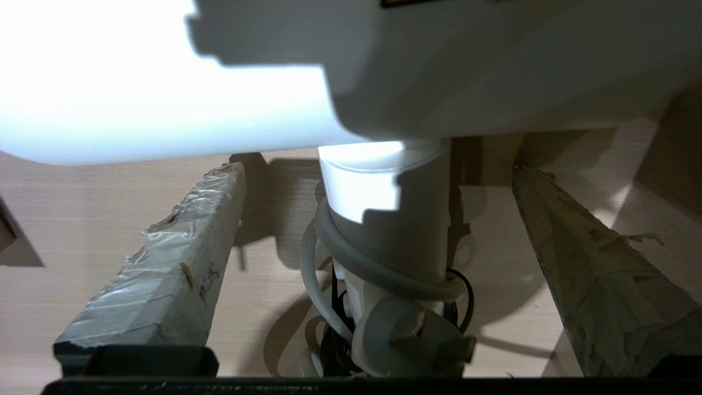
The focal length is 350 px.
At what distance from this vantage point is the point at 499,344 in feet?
0.611

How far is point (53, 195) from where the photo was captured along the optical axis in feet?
0.479

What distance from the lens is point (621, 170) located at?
0.144 meters

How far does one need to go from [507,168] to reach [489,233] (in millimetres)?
31

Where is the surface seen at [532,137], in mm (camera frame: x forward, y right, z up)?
(139, 72, 24)

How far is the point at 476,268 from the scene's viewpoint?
0.542ft

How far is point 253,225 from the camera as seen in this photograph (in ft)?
0.518

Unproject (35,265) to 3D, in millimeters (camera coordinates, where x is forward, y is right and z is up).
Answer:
(162, -147, -31)

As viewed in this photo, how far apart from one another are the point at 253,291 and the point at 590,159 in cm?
16.2

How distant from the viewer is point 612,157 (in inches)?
5.60

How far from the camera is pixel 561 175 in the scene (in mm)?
146

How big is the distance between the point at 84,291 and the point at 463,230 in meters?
0.183

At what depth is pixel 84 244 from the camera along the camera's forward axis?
0.157 meters

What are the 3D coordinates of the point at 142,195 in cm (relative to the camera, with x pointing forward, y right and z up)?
(14.8, -8.8, 0.1)

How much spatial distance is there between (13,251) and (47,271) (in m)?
0.016

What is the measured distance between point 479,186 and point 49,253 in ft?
0.637

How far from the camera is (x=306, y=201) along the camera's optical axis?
152 millimetres

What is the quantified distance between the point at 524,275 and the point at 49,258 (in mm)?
221
